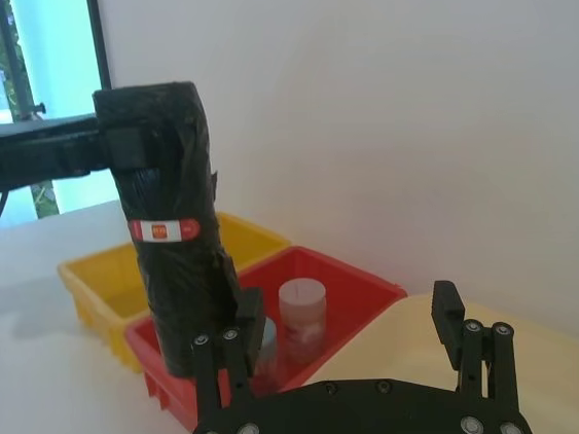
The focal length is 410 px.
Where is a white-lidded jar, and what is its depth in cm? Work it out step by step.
Location: (302, 296)
Opposite edges: (302, 278), (302, 362)
Apparent size = 362 - 278 = 84 px
Physical size: about 8.9 cm
Depth = focal length * physical size / apparent size = 410 * 8.9 / 84 = 43.4 cm
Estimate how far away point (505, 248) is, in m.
0.443
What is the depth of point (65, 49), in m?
1.169
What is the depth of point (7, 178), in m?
0.183
